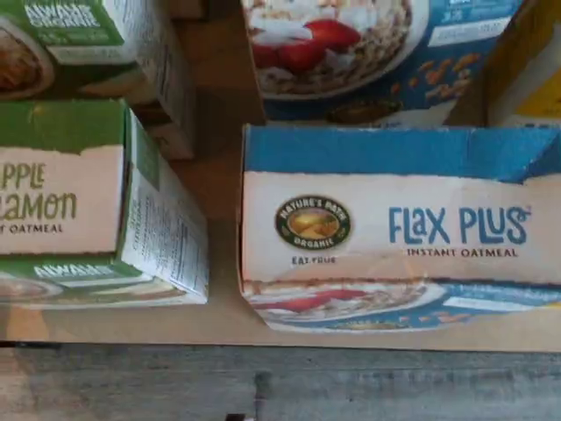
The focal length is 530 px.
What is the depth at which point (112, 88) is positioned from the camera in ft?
0.943

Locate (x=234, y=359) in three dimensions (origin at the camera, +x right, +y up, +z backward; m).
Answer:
(-0.046, -0.121, -0.460)

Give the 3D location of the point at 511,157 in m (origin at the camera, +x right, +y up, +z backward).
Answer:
(0.086, 0.024, -0.204)

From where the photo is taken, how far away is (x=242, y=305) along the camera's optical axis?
39.2 cm

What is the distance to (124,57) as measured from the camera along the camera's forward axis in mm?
261

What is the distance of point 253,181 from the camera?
201mm

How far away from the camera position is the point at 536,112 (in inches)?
14.11

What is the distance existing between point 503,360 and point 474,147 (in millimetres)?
308

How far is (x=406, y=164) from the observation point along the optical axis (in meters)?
0.205

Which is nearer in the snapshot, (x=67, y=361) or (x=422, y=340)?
(x=422, y=340)

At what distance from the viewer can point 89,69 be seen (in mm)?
269

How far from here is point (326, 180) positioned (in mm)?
203

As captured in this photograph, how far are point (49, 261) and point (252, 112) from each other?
0.253 m

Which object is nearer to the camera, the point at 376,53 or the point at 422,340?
the point at 376,53

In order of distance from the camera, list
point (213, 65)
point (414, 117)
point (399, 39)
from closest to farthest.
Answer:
point (399, 39) < point (414, 117) < point (213, 65)

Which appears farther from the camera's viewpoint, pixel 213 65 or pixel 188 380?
pixel 188 380

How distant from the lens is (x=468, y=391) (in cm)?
44.9

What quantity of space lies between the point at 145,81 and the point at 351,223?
0.491ft

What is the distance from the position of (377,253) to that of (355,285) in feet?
0.047

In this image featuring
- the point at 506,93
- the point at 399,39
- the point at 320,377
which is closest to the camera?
the point at 399,39

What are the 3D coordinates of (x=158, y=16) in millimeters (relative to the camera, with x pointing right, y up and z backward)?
(-73, 115, -300)

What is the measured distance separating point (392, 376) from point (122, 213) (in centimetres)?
32.6

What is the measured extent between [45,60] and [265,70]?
0.109m
